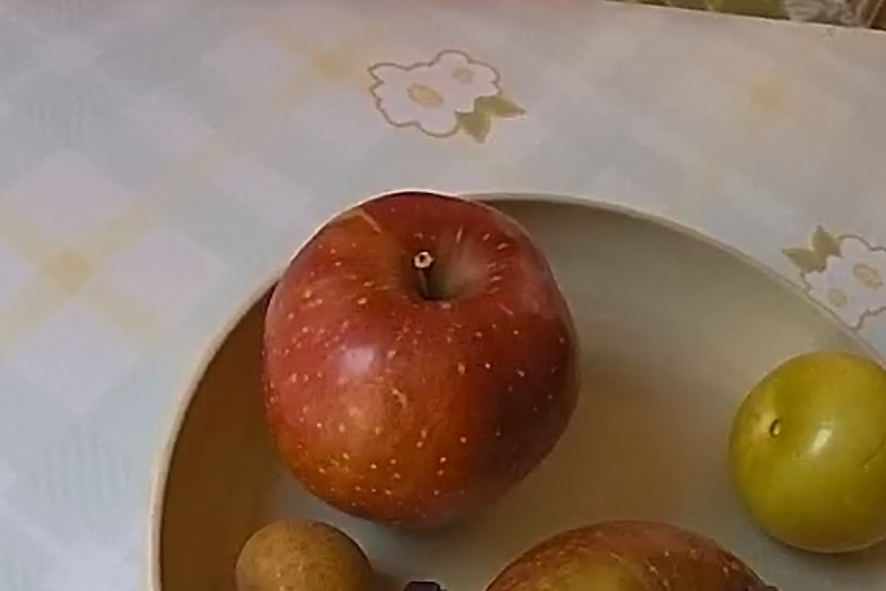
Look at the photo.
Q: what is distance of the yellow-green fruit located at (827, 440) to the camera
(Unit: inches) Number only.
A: 9.9
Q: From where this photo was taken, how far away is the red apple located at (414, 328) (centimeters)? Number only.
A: 20.2
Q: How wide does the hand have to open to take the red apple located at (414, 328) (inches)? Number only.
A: 2.3
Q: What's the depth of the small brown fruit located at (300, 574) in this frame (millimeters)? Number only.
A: 203
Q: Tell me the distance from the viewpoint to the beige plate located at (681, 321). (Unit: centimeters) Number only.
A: 29.6
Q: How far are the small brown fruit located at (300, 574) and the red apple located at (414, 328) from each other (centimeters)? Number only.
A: 4.9
